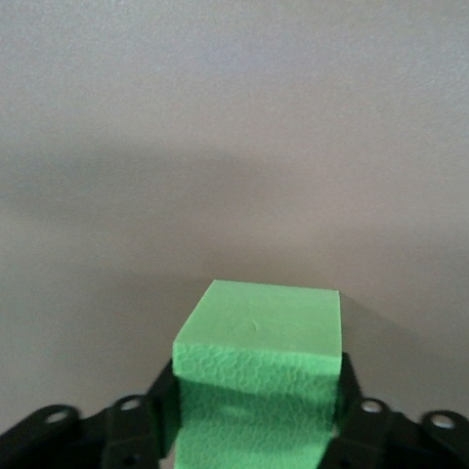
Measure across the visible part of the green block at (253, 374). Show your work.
True span ≈ 5.6 cm
Endpoints: (175, 374), (338, 374)
Apparent span = 338 - 175 = 163 px
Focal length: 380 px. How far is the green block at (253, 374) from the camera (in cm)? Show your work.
Depth = focal length · true span / apparent span = 380 · 5.6 / 163 = 13.1 cm
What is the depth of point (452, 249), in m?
0.167
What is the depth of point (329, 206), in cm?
16.5
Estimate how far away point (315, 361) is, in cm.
12.8
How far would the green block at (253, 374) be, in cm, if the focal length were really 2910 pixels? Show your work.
Depth = focal length · true span / apparent span = 2910 · 5.6 / 163 = 100.0 cm
